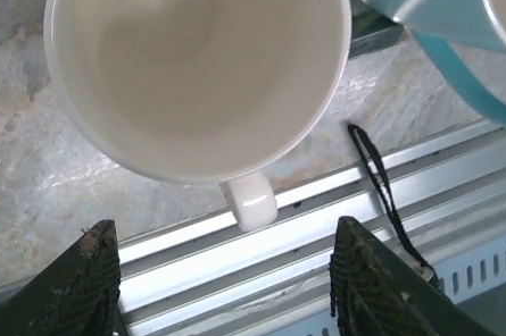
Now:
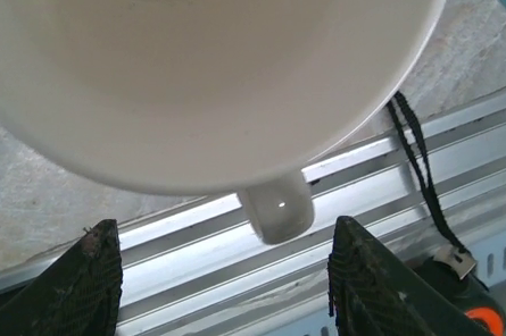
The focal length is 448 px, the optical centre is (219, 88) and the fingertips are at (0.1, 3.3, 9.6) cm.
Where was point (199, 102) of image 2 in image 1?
[197, 130]
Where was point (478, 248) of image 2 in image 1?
[442, 266]
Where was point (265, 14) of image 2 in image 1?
[244, 71]
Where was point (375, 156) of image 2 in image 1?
[347, 182]
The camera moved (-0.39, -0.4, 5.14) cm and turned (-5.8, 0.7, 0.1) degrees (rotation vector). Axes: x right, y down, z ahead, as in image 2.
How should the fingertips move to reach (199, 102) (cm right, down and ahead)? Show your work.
Same point in image 1: (197, 130)
Lens distortion: small
Without the rotation = (197, 130) rotated by (5.8, -0.7, -0.1) degrees = (192, 85)
Shift in y = 85 - 102 = -17 px
Pixels from centre = 85 - 88 = -3 px
Depth = (focal length * move down - pixels from centre * move ahead) / shift = (448 * (-0.4) - (-3) * 5.14) / (-17) = (-179.2 - (-15.42)) / (-17) = -163.78 / (-17) = 9.6 cm
Right of the camera = (x - centre x) * depth / focal length = (199 - 219) * 9.6 / 448 = -0.4 cm
Down from the camera = (y - centre y) * depth / focal length = (102 - 88) * 9.6 / 448 = 0.3 cm
From the fingertips = (right, down, depth) - fingertips = (-0.4, 0.3, 9.6) - (0.1, 3.3, 9.6) = (-0.5, -3.0, 0.0) cm
Would the fingertips close on that exact spot? no
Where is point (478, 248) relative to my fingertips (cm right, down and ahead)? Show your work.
Same point in image 1: (442, 266)
Lens distortion: small
Without the rotation = (442, 266) rotated by (5.8, -0.7, -0.1) degrees = (428, 214)
Shift in x = 428 - 478 = -50 px
Pixels from centre = 428 - 219 = 209 px
Depth = (focal length * move right - pixels from centre * move ahead) / shift = (448 * (-0.39) - 209 * 5.14) / (-50) = (-174.72 - 1074.26) / (-50) = -1248.98 / (-50) = 25.0 cm
Right of the camera: about 14.6 cm
Down from the camera: about 9.1 cm
From the fingertips = (right, down, depth) - fingertips = (14.6, 9.1, 25.0) - (0.1, 3.3, 9.6) = (14.5, 5.8, 15.4) cm
Would the fingertips close on that exact spot? no
